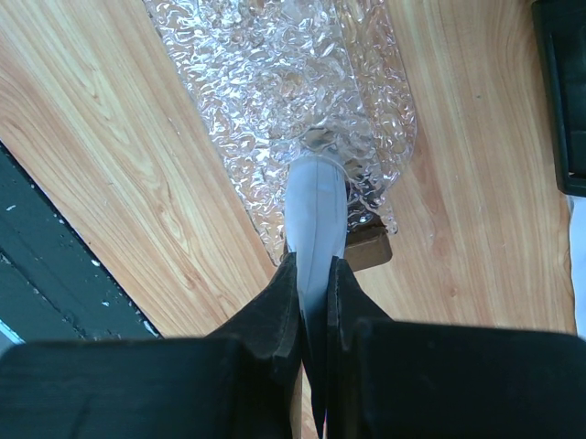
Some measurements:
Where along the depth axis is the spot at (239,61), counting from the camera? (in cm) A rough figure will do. 17 cm
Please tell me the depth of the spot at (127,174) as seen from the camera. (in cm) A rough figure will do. 29 cm
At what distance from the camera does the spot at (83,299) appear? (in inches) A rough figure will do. 14 in
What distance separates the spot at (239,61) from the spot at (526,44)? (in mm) 177 mm
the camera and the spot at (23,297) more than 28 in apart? nope
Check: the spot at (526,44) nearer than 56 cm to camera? yep
